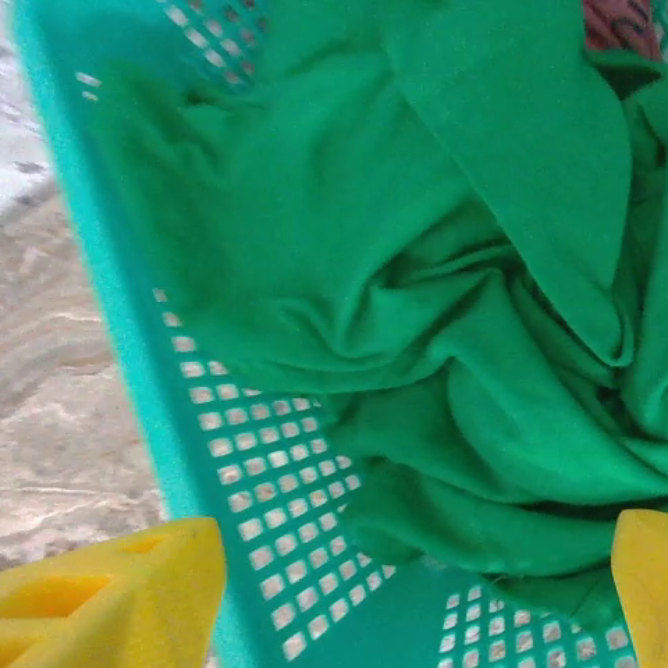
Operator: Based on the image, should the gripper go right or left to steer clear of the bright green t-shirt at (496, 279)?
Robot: left
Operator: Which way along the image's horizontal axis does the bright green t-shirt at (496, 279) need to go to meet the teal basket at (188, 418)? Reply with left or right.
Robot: left
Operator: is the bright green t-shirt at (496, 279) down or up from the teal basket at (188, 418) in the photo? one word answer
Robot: up
